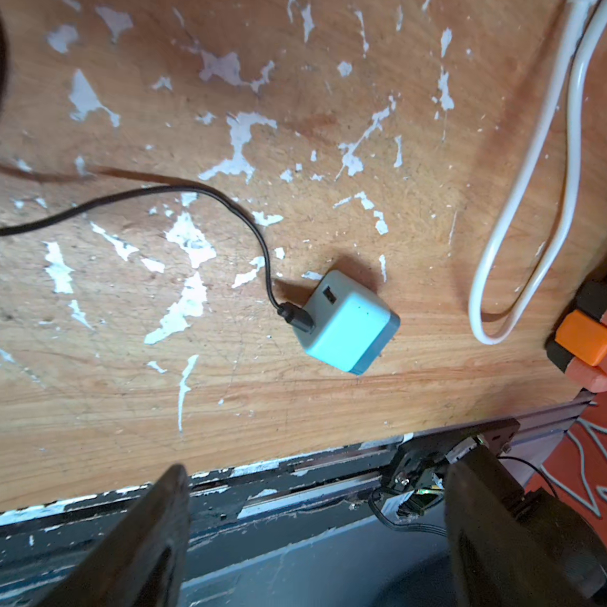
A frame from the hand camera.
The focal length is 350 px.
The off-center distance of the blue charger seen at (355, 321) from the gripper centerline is 0.021 m right.
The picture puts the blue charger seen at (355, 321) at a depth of 0.180 m.
